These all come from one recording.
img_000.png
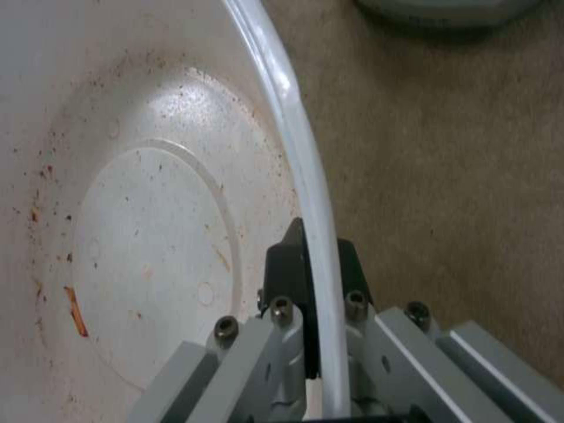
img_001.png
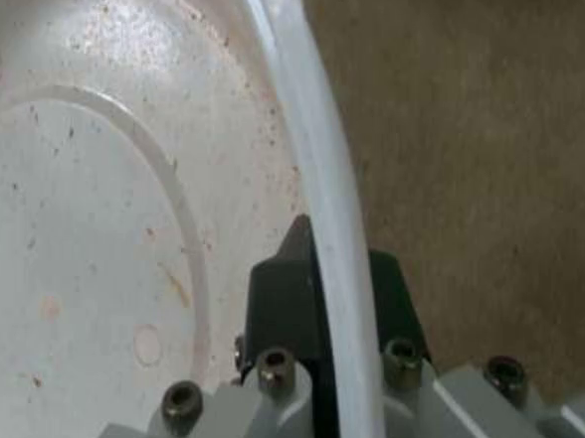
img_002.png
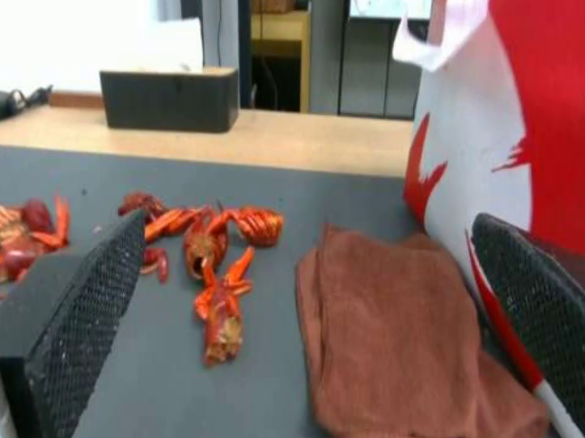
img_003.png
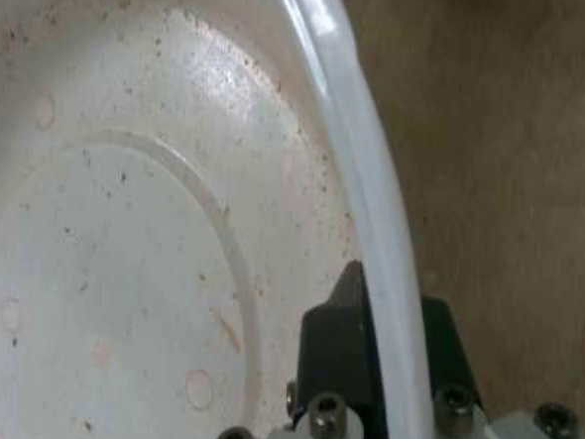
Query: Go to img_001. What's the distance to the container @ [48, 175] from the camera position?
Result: 177 mm
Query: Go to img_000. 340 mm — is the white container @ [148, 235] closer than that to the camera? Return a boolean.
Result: true
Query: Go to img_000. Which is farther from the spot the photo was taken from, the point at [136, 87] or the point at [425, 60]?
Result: the point at [425, 60]
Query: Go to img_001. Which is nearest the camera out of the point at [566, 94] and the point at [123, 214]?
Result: the point at [123, 214]
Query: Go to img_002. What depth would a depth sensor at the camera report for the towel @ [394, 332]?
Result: 293 mm
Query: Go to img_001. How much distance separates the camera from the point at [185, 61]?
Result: 169 mm
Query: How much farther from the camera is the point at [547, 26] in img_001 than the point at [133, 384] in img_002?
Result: 302 mm
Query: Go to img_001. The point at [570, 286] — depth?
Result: 570 mm
